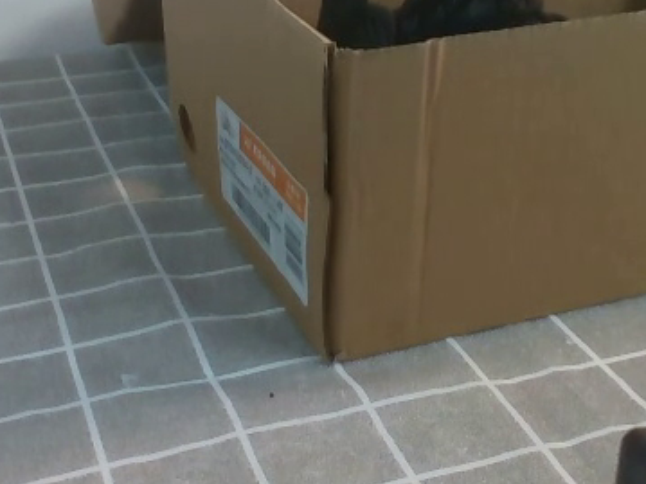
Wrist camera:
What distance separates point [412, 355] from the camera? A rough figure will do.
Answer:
42 centimeters
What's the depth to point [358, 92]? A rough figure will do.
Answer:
36 centimeters
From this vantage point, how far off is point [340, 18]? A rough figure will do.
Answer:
49 centimeters
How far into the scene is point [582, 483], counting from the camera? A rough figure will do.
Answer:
36 centimeters
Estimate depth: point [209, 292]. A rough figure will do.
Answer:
47 centimeters
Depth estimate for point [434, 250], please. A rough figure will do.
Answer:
41 centimeters
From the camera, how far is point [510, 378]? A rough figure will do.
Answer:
41 centimeters
